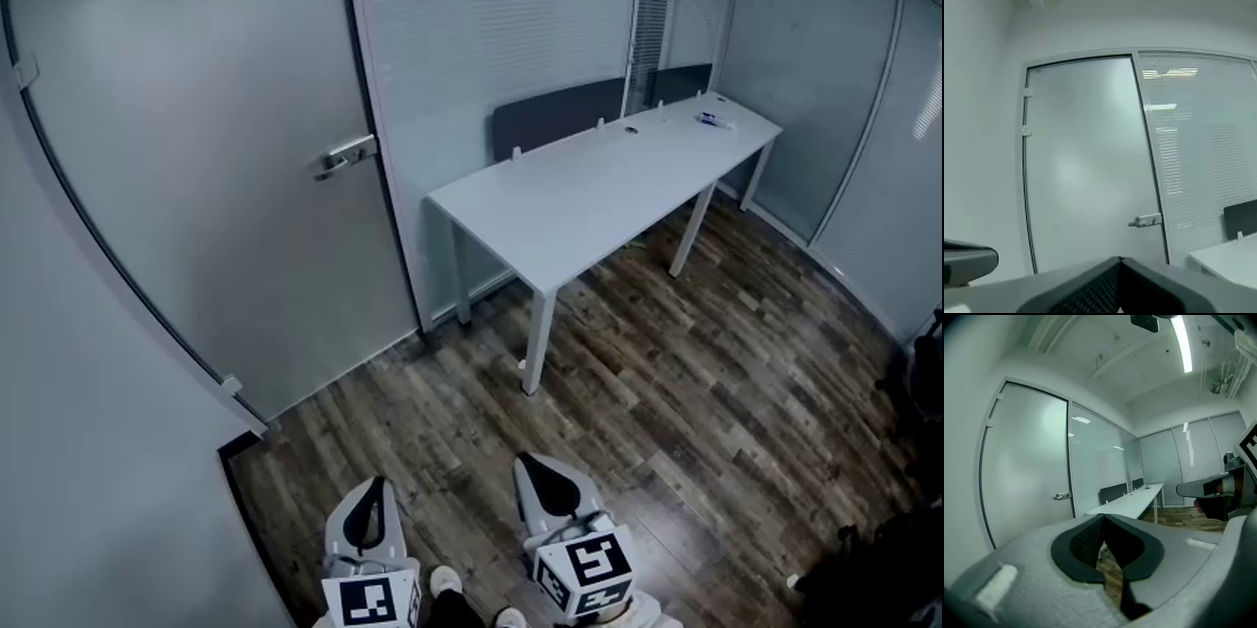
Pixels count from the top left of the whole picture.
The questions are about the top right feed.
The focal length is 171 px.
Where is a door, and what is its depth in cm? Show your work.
Location: (1084, 172)
Endpoints: (1022, 170), (1151, 156)
Size in pixels = √((1151 − 1022)² + (170 − 156)²) = 130 px
Physical size ≈ 88.4 cm
Depth = focal length × physical size / size in pixels = 171 × 88.4 / 130 = 116.3 cm
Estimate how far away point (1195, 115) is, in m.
1.185
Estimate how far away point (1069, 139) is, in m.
1.128
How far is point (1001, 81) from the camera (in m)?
1.171
